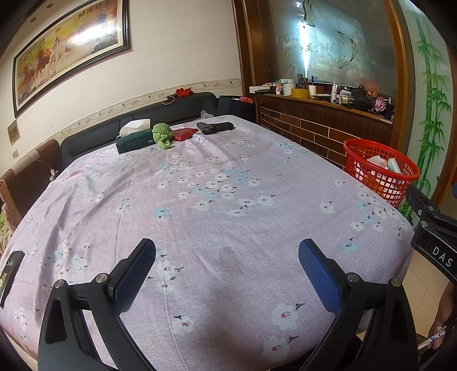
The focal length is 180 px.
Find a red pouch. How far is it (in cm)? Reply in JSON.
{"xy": [184, 133], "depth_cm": 57.8}
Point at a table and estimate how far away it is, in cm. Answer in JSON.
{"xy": [217, 205], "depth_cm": 26.1}
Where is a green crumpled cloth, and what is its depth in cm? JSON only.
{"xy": [162, 135], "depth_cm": 54.1}
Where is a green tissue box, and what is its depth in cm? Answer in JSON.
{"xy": [134, 140], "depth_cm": 54.2}
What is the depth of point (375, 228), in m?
0.172
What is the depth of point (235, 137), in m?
0.535
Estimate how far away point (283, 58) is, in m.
1.005
